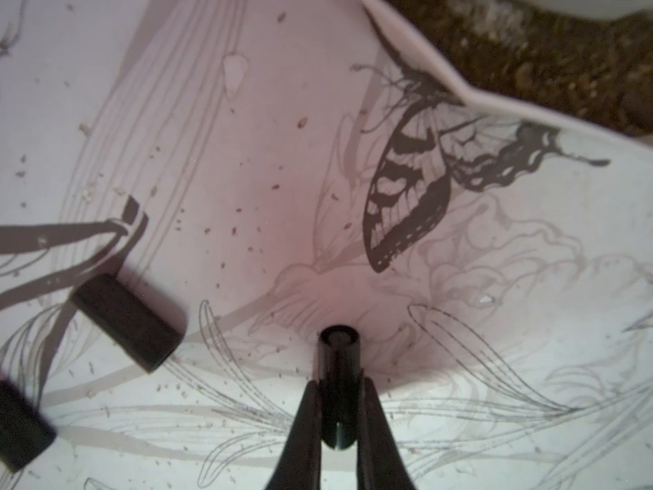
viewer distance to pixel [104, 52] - 0.08 m
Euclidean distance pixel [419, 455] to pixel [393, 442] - 0.05 m
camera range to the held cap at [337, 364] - 0.09 m
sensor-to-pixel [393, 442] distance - 0.07 m
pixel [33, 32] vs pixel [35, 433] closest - pixel [33, 32]
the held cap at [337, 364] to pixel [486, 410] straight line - 0.05 m
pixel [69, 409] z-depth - 0.12 m
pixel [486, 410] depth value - 0.09 m
